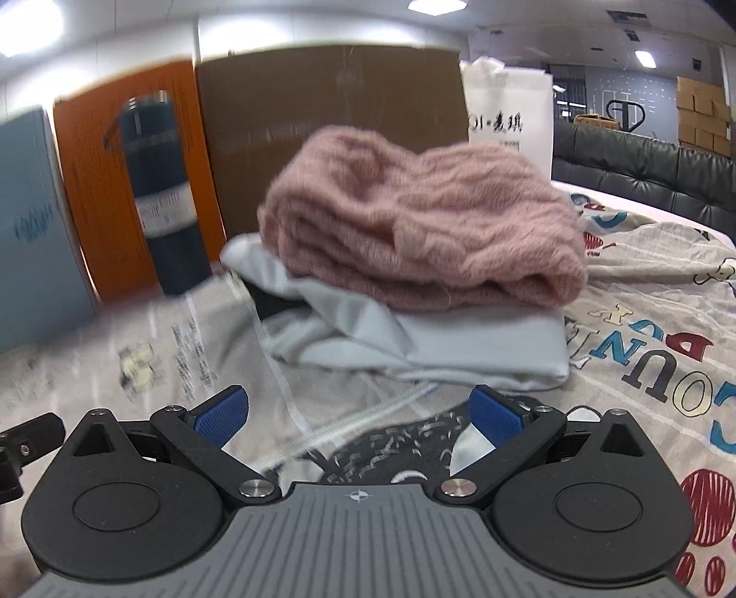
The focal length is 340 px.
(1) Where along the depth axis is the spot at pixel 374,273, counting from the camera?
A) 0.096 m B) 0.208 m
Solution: B)
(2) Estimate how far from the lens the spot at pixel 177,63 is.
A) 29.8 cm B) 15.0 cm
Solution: A)
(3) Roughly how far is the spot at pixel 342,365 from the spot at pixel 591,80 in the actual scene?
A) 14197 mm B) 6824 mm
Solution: B)
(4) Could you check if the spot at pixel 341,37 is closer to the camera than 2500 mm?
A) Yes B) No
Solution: B)
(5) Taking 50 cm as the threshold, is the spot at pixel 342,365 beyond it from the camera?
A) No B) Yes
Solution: A)
